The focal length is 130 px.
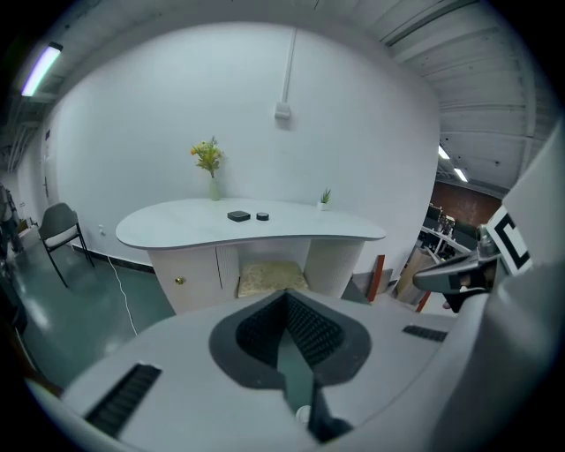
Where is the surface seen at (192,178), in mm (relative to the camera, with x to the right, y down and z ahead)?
(-593, -304, 736)

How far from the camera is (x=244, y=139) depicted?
726mm

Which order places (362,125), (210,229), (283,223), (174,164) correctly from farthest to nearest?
(362,125) > (174,164) > (283,223) > (210,229)

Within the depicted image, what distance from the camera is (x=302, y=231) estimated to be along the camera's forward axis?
461 mm

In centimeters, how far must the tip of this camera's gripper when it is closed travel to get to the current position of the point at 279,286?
58.1

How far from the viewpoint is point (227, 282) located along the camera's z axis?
53.1 cm

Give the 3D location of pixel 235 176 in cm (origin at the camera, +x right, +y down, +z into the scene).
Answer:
(-31.8, -31.9, 79.8)

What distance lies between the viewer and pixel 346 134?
32.04 inches

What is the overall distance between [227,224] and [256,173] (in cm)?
50.7

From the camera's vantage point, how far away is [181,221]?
416 millimetres

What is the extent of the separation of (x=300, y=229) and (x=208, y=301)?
0.505 metres

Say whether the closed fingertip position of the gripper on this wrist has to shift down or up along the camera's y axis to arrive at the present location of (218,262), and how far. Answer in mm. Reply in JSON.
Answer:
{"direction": "down", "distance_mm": 87}

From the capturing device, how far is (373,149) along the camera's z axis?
2.894ft

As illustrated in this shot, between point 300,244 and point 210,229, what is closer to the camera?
point 210,229

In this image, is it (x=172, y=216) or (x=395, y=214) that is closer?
(x=172, y=216)

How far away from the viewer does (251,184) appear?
0.837m

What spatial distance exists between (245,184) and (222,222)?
457 mm

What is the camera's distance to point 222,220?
1.548 feet

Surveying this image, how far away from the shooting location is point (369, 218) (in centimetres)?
109.8

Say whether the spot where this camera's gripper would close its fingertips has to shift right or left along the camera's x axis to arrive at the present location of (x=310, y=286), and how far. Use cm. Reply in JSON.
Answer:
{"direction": "right", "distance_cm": 14.2}

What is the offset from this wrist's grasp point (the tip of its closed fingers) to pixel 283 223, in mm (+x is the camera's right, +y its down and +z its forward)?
(-12, -61, 401)

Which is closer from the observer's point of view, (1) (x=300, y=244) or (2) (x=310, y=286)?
(2) (x=310, y=286)

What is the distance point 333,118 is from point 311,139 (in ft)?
0.790

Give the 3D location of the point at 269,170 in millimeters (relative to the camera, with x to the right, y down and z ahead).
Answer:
(-98, -358, 827)

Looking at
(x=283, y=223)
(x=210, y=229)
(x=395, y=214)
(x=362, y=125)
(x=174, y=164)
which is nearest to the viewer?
(x=210, y=229)

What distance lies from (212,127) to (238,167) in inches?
12.30

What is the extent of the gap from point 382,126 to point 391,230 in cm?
102.8
